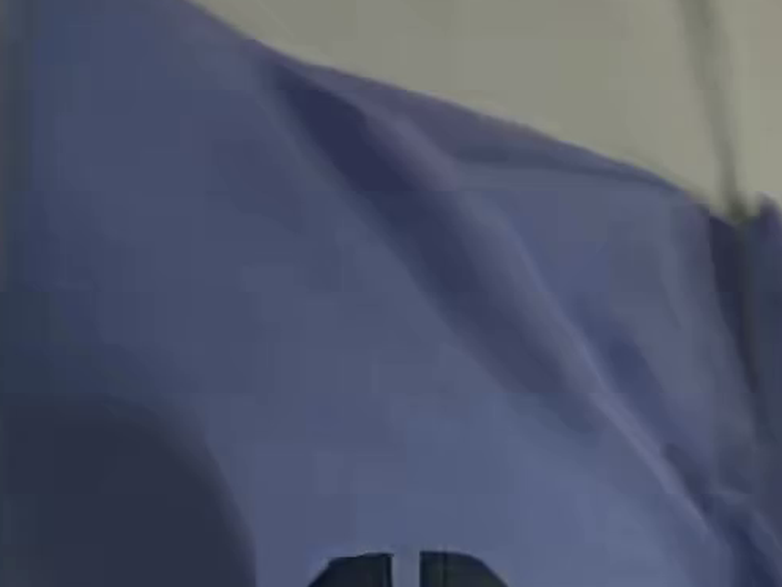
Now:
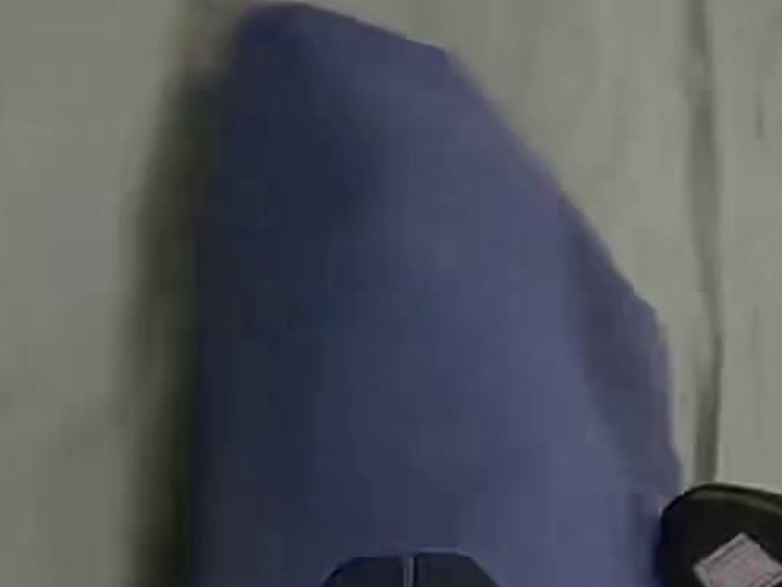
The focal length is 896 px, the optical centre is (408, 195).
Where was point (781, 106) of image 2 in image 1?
out of view
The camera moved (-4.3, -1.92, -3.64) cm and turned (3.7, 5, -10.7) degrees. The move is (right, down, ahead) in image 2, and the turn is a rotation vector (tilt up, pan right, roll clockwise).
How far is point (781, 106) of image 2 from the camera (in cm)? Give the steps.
Match in image 1: out of view, so can't triangulate
Depth: about 68.6 cm
